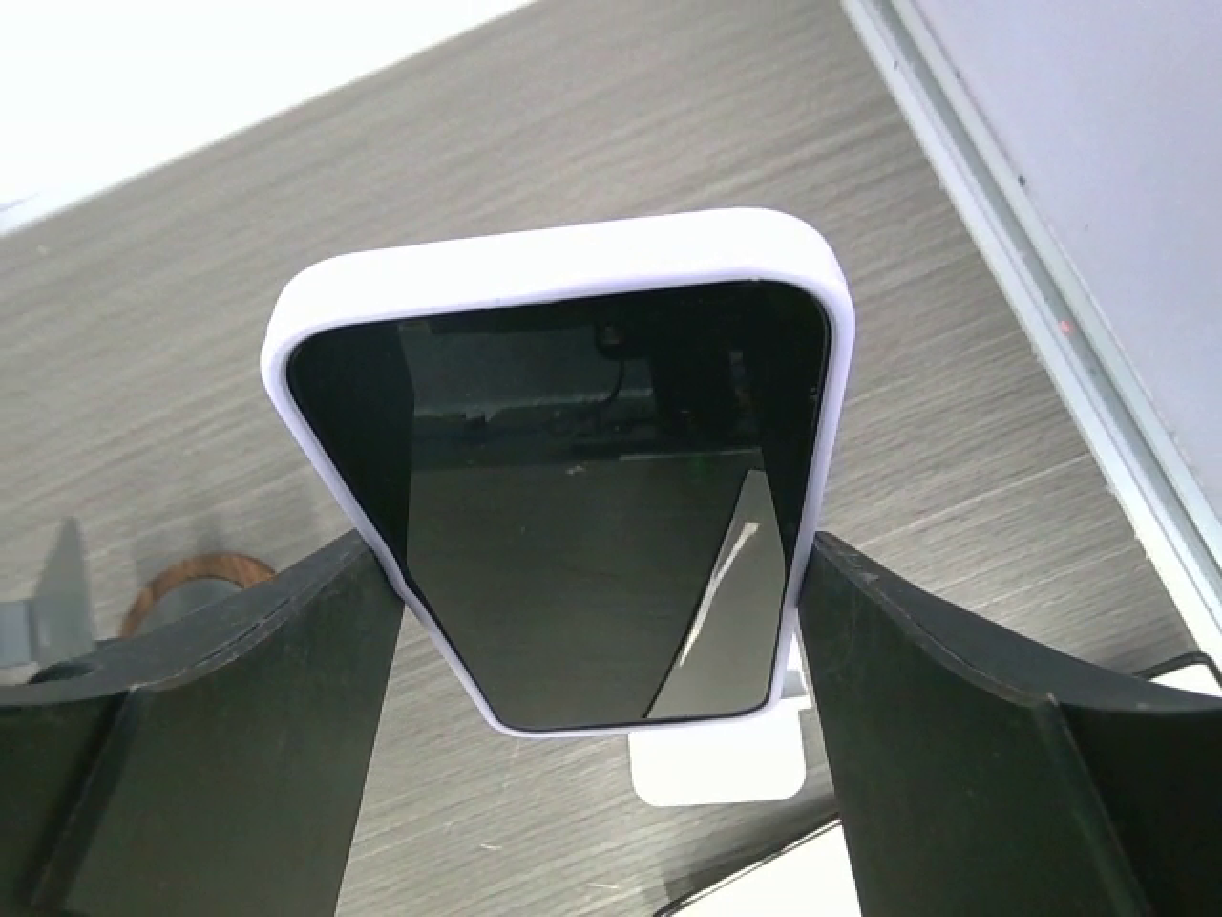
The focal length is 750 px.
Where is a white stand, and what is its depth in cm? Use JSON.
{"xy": [753, 759], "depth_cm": 28.1}
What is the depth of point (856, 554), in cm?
12.6
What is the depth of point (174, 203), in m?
0.396
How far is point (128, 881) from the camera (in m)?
0.069
